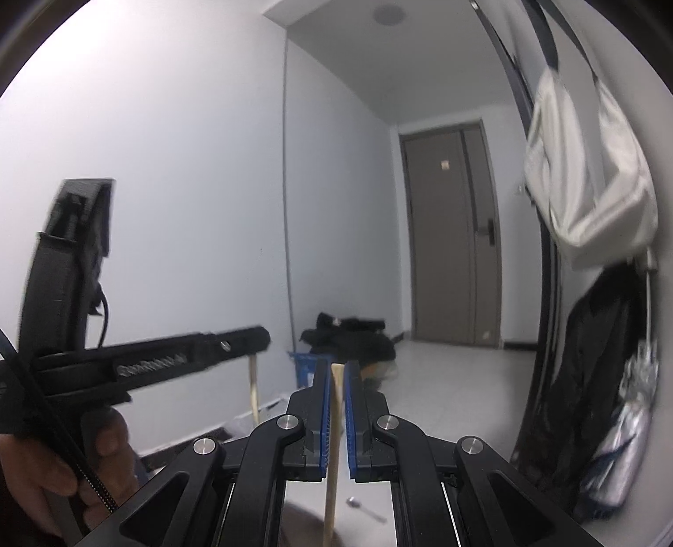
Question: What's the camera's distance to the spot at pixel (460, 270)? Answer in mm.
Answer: 2180

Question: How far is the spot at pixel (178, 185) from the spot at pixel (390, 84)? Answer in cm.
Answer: 255.5

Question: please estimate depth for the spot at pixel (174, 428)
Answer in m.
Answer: 0.817

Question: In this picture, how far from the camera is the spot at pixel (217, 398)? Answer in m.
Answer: 0.997

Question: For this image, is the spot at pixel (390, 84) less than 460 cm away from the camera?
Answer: yes

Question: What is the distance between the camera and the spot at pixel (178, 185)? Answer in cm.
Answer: 91.8

